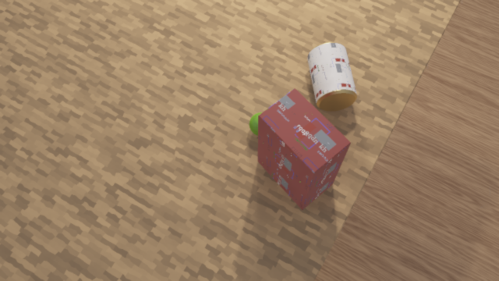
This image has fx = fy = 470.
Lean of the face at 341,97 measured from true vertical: 1 deg
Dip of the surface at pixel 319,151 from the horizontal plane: 0 deg
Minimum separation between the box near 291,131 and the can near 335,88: 0.075 m
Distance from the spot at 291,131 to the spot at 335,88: 0.191 m
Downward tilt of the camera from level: 65 deg
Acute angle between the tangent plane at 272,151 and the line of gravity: 0 deg
